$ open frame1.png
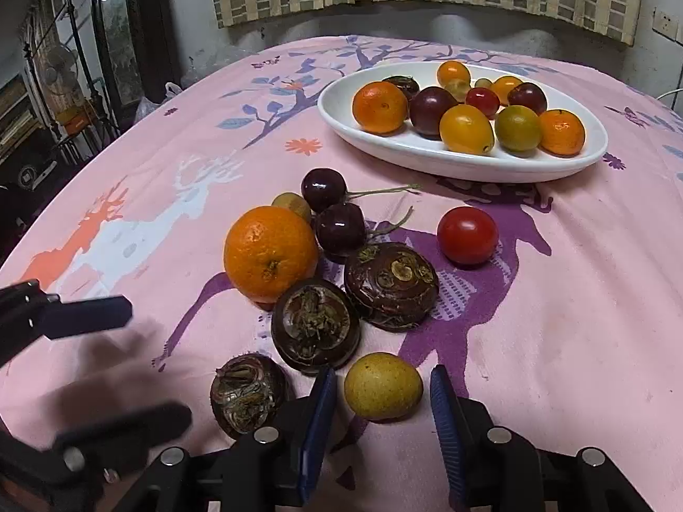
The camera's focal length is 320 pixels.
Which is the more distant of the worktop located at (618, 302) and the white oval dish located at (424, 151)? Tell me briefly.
The white oval dish is more distant.
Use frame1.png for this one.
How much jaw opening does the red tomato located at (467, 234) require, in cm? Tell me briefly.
Probably around 3.2 centimetres.
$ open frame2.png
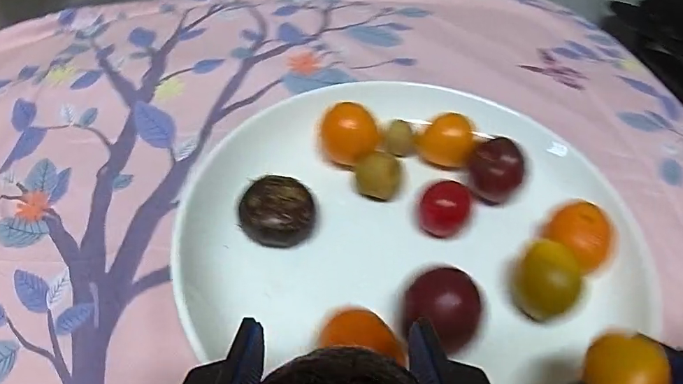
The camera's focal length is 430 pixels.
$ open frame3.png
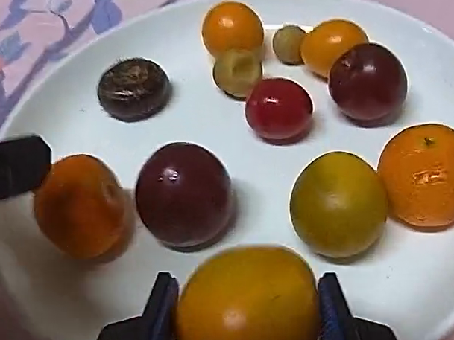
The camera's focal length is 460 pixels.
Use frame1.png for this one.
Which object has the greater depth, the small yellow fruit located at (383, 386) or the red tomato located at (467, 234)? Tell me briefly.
Probably the red tomato.
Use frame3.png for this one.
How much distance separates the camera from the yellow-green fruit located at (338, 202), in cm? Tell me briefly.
Its depth is about 16.5 centimetres.
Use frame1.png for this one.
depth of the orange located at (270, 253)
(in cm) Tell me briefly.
Approximately 12.7 centimetres.
